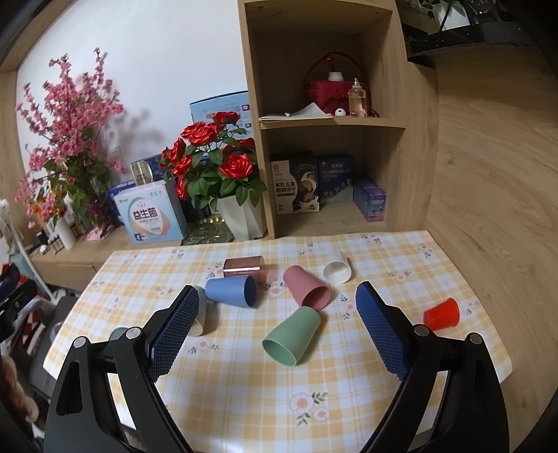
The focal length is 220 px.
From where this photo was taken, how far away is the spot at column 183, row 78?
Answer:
0.711 m.
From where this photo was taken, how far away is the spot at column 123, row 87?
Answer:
0.696 m.
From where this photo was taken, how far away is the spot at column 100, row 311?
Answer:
0.456 m.
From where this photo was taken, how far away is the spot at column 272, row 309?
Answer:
0.457 m.
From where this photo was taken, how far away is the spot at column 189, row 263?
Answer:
0.629 m.
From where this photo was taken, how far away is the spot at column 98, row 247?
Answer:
0.852 m.
